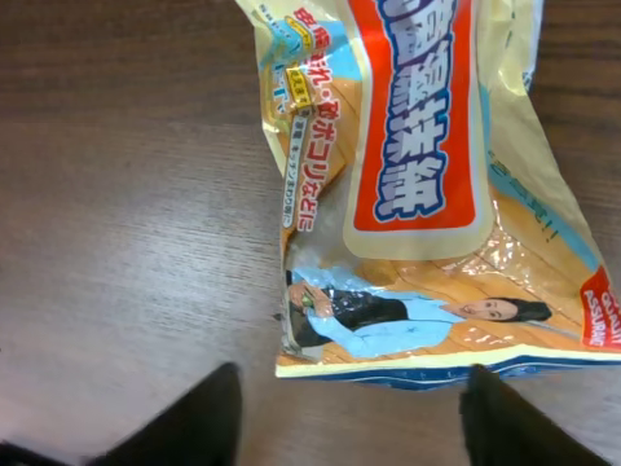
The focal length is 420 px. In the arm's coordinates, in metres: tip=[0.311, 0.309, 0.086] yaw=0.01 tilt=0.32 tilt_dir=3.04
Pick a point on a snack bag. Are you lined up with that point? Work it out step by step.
Snack bag: at (448, 278)
Going straight down, the gripper lands at: (386, 309)
Offset right in the picture ~ 0.017 m
Offset up in the picture ~ 0.014 m
Picture right, in the arm's axes = (cos(yaw), sin(yaw)) = (cos(0.01), sin(0.01)) = (1.000, 0.010)
Picture up, in the arm's axes = (-sin(yaw), cos(yaw)) = (-0.010, 1.000)
Move = offset right * picture right + offset up * picture up = 0.017 * (1.000, 0.010) + 0.014 * (-0.010, 1.000) = (0.017, 0.014) m
Goal = tip + move = (0.311, 0.309) + (0.017, 0.014) = (0.328, 0.323) m
Distance to move = sqrt(0.017**2 + 0.014**2) = 0.022 m
Lined up (within 0.02 m)? 0.022 >= 0.02, so no
